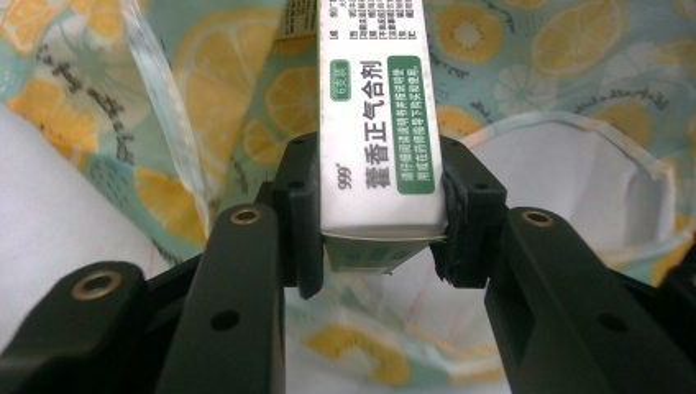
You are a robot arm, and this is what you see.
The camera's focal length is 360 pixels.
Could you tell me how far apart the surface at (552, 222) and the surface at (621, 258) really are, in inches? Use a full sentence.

The 3D distance between the surface at (552, 222) and the surface at (621, 258) comes to 6.1 inches.

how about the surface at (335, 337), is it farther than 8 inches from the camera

No.

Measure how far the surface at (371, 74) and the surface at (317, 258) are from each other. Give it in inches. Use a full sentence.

As the crow flies, the surface at (371, 74) to the surface at (317, 258) is 1.7 inches.

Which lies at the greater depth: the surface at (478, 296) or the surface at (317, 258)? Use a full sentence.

Depth comparison of the surface at (478, 296) and the surface at (317, 258): the farther is the surface at (478, 296).

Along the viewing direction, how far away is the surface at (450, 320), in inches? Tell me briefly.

The surface at (450, 320) sits 7.0 inches from the camera.

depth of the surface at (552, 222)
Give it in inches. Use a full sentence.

From the viewpoint of this photo, the surface at (552, 222) is 2.7 inches away.

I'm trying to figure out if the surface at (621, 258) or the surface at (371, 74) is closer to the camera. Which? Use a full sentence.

Weighing the surface at (621, 258) against the surface at (371, 74) for camera distance, the nearer is the surface at (371, 74).

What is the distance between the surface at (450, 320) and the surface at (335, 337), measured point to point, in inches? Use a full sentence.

Between the surface at (450, 320) and the surface at (335, 337), the distance is 2.3 inches.

